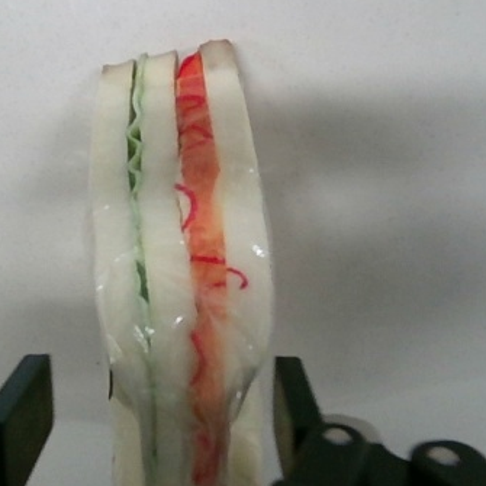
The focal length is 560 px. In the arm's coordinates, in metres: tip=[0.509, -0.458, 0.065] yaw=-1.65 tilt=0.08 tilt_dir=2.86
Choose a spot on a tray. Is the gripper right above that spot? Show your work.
Tray: at (435, 60)
Spot straight below the gripper: (165, 377)
Offset right in the picture ~ 0.094 m
Offset up in the picture ~ 0.089 m
Picture right, in the arm's axes = (cos(yaw), sin(yaw)) = (cos(-1.65), sin(-1.65)) = (-0.079, -0.997)
Picture up, in the arm's axes = (-sin(yaw), cos(yaw)) = (0.997, -0.079)
Move = offset right * picture right + offset up * picture up = 0.094 * (-0.079, -0.997) + 0.089 * (0.997, -0.079) = (0.081, -0.101) m
New position = tip + move = (0.509, -0.458) + (0.081, -0.101) = (0.590, -0.559) m
Length of the move = sqrt(0.081**2 + (-0.101)**2) = 0.129 m
Lined up (within 0.02 m)? 0.129 >= 0.02, so no
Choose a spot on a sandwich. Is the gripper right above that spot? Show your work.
Sandwich: at (182, 263)
Spot straight below the gripper: (165, 377)
Offset right in the picture ~ 0.006 m
Offset up in the picture ~ 0.037 m
Picture right, in the arm's axes = (cos(yaw), sin(yaw)) = (cos(-1.65), sin(-1.65)) = (-0.079, -0.997)
Picture up, in the arm's axes = (-sin(yaw), cos(yaw)) = (0.997, -0.079)
Move = offset right * picture right + offset up * picture up = 0.006 * (-0.079, -0.997) + 0.037 * (0.997, -0.079) = (0.036, -0.009) m
New position = tip + move = (0.509, -0.458) + (0.036, -0.009) = (0.545, -0.467) m
Length of the move = sqrt(0.036**2 + (-0.009)**2) = 0.037 m
Lined up (within 0.02 m)? 0.037 >= 0.02, so no
